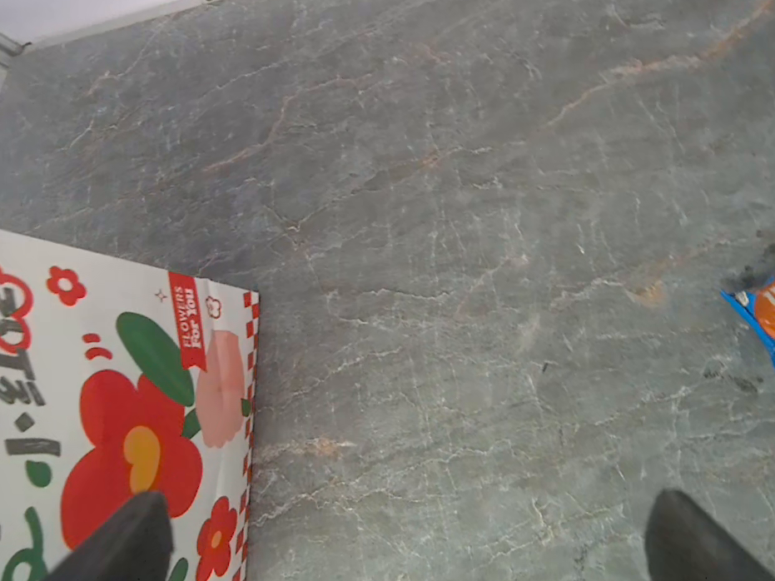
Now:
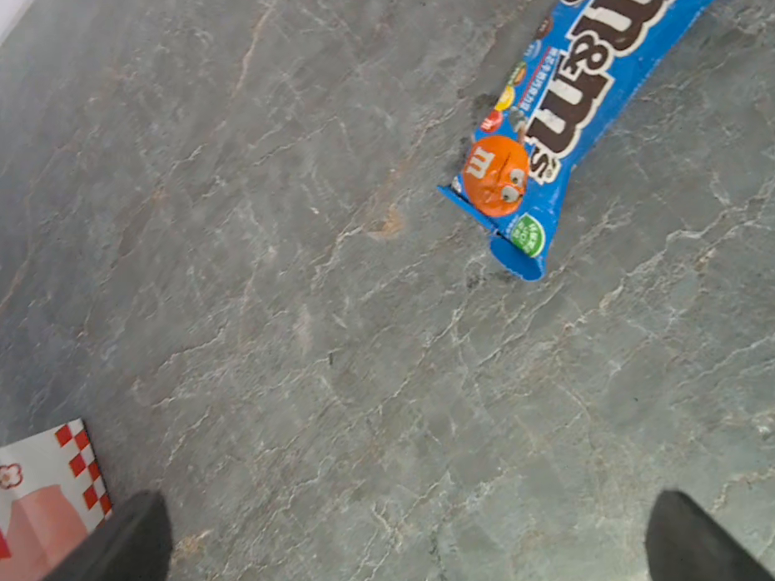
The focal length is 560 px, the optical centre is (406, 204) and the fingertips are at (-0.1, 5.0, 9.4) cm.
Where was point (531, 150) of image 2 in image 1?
out of view
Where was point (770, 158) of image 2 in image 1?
out of view
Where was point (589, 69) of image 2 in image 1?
out of view
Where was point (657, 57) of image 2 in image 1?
out of view
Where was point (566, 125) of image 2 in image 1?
out of view
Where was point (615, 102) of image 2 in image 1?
out of view
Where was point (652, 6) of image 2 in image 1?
out of view
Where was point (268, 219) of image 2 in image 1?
[532, 233]
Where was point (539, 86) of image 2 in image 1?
out of view
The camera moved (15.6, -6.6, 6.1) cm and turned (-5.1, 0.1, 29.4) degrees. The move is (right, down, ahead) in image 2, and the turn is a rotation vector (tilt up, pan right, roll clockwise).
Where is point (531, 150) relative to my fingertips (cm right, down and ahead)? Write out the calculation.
Match in image 1: out of view, so can't triangulate
Depth: about 22.0 cm
Right of the camera = (x - centre x) * depth / focal length = (531 - 406) * 22.0 / 560 = 4.9 cm
Down from the camera = (y - centre y) * depth / focal length = (150 - 204) * 22.0 / 560 = -2.1 cm
From the fingertips = (right, down, depth) - fingertips = (4.9, -2.1, 22.0) - (-0.1, 5.0, 9.4) = (5.0, -7.1, 12.6) cm
Is that point where the fingertips would close? no
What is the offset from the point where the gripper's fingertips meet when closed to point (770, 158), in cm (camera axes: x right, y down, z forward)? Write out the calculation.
Match in image 1: out of view, so can't triangulate
Depth: about 20.2 cm
Right of the camera: about 13.1 cm
Down from the camera: about -1.5 cm
From the fingertips = (right, down, depth) - fingertips = (13.1, -1.5, 20.2) - (-0.1, 5.0, 9.4) = (13.2, -6.5, 10.8) cm
Is that point where the fingertips would close? no
